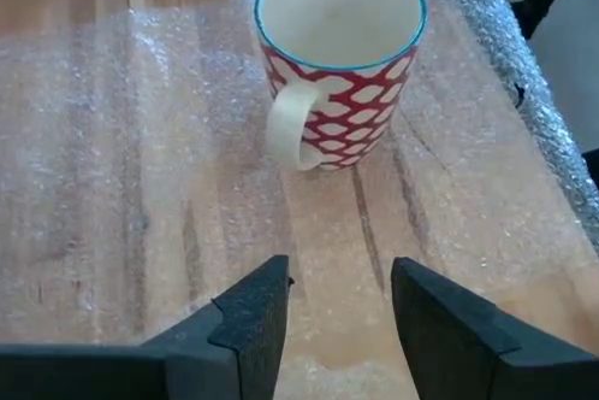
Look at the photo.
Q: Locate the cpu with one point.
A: No cpu in view, so I can't say.
Q: How far ahead along the tool axis is the red-and-white patterned mug from the TCP (metres)? No need to be exact. Answer in a sentence.
A: Along where the gripper points, the separation between its tips and the red-and-white patterned mug is 0.09m.
